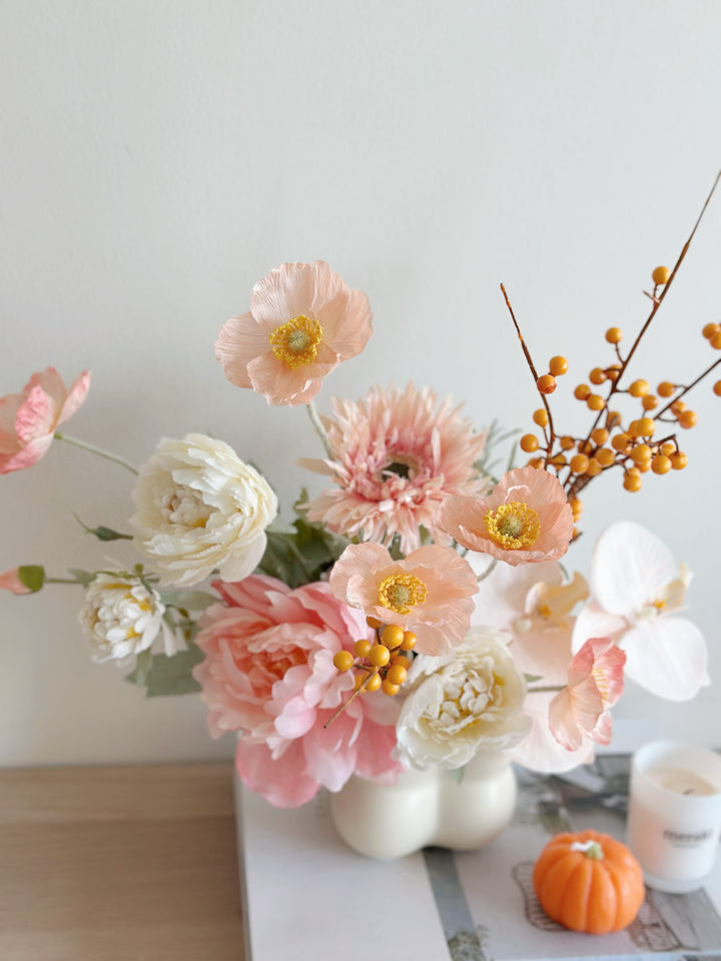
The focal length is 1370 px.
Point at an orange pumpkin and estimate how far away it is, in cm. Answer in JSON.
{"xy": [589, 882], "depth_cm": 95.0}
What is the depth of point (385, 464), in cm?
91.7
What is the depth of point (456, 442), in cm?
91.1
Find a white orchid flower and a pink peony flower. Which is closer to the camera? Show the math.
White orchid flower: pixel (644, 612), depth ≈ 98.5 cm
Pink peony flower: pixel (291, 690), depth ≈ 86.7 cm
Compare the depths: 86.7 < 98.5
Answer: pink peony flower
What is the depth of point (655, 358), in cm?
105.9
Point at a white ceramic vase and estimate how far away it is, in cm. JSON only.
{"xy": [427, 809], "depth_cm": 99.9}
